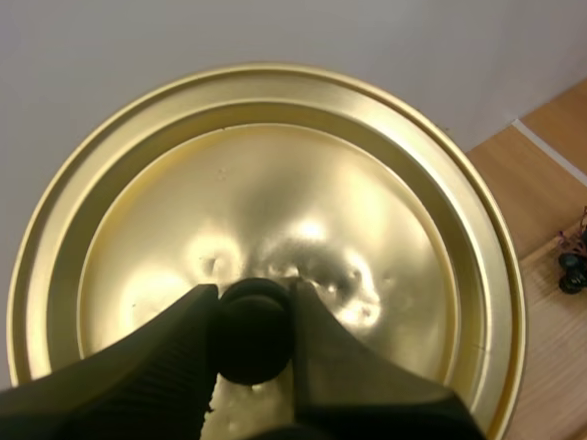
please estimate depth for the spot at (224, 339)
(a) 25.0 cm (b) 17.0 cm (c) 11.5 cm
c
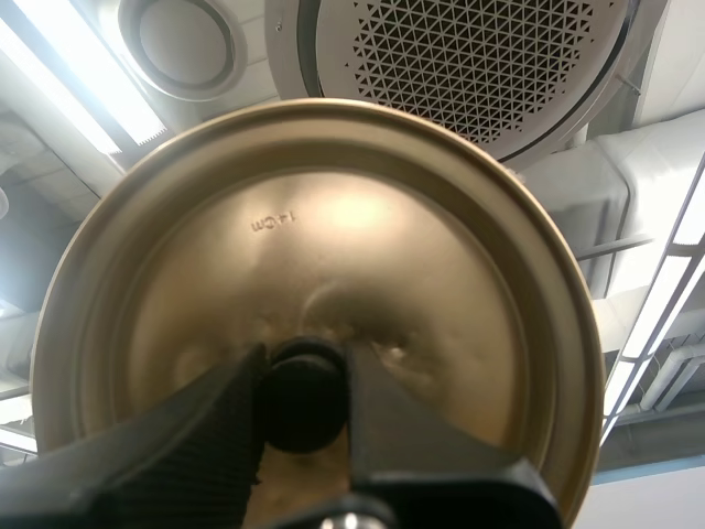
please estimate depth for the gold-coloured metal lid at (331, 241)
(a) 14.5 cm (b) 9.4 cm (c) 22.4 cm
a
